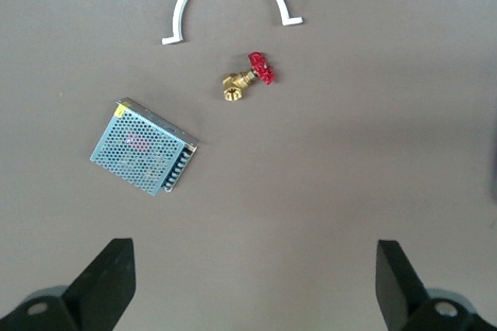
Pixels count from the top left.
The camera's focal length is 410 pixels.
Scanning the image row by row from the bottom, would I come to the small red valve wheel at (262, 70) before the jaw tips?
No.

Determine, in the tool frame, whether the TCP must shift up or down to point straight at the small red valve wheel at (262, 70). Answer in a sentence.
To aim directly at the small red valve wheel at (262, 70), the end effector must shift, in its own frame, up.

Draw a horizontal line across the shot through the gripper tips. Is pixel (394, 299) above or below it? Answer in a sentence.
Pixel (394, 299) appears below the gripper tips in the shot.

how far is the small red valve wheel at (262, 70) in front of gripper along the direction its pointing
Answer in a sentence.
The axial distance from the jaws to the small red valve wheel at (262, 70) is 16.0 inches.

